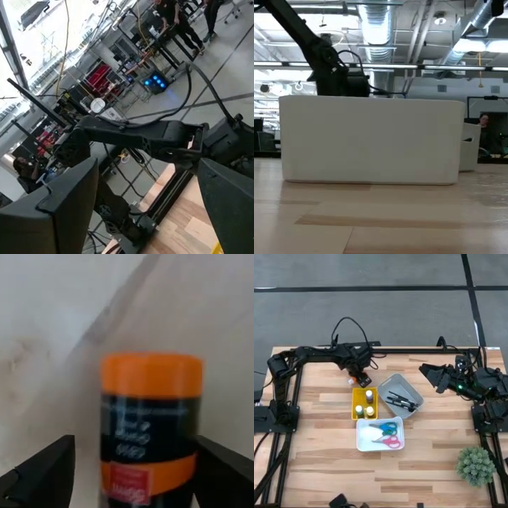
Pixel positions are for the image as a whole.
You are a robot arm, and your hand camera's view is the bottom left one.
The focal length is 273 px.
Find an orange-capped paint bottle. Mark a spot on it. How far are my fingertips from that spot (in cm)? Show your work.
Where the fingertips would meet: pixel (135, 448), depth ≈ 11.0 cm
Orange-capped paint bottle: pixel (151, 448), depth ≈ 7.6 cm
Forward = object depth - fingertip depth = 7.6 - 11.0 = -3.4 cm
Right of the fingertips ≈ 0.1 cm
Down from the fingertips ≈ -0.6 cm
Total distance = √(forward² + right² + down²) = √((-3.4)² + 0.1² + (-0.6)²) = 3.5 cm
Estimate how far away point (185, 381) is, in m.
0.076
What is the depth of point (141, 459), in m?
0.076
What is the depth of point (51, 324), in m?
0.108
